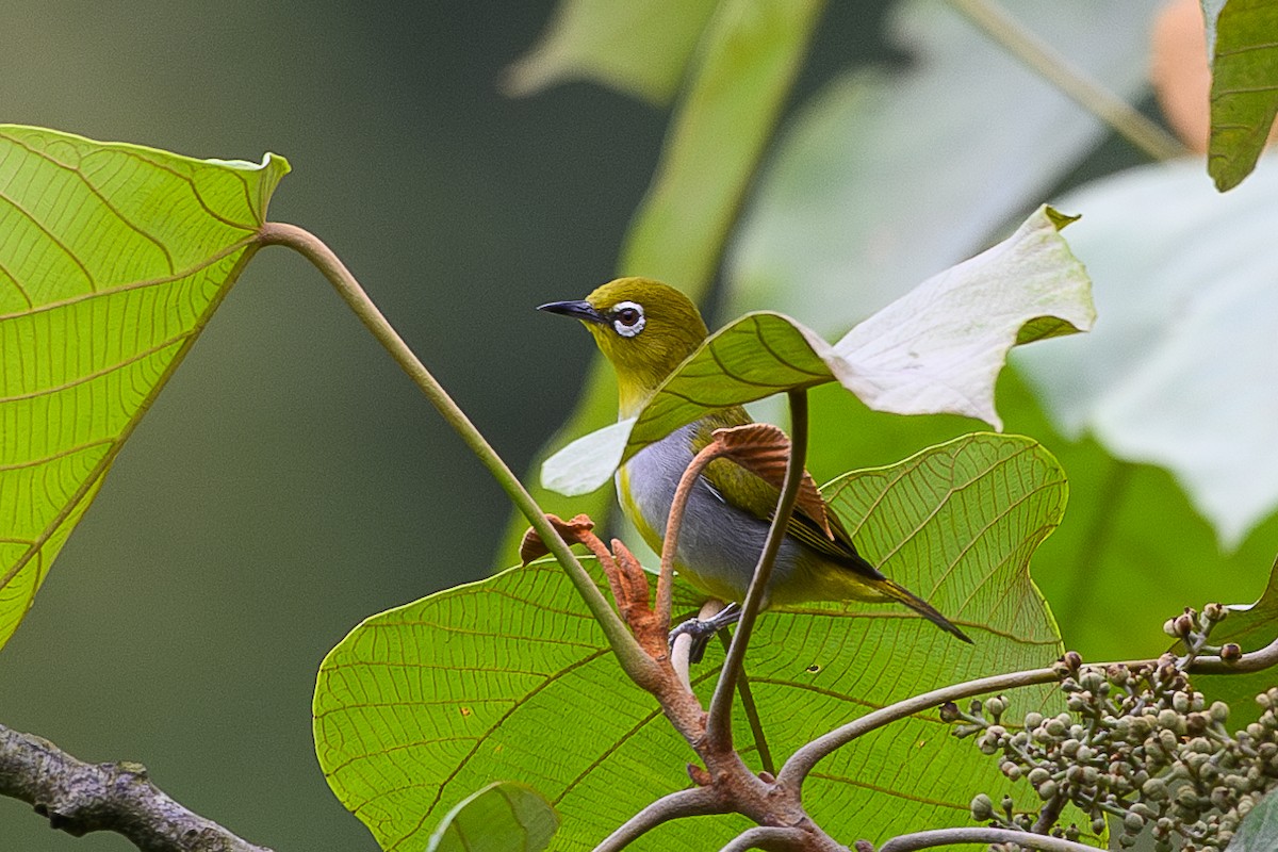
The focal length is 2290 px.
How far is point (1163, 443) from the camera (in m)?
0.654
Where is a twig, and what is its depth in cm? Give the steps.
Location: (469, 437)
Opposite edges: (281, 223), (657, 678)
Apparent size = √((657 - 281)² + (678 - 223)²) = 590 px
True size ≈ 11.8 cm
Depth = focal length · true size / apparent size = 2290 · 11.8 / 590 = 45.8 cm
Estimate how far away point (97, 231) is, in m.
0.473
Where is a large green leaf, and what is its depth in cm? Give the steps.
Location: (871, 357)
Opposite edges: (545, 463), (1086, 280)
Apparent size = √((1086 - 545)² + (463 - 280)²) = 571 px
True size ≈ 10.4 cm
Depth = focal length · true size / apparent size = 2290 · 10.4 / 571 = 41.7 cm
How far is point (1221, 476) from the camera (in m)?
0.630
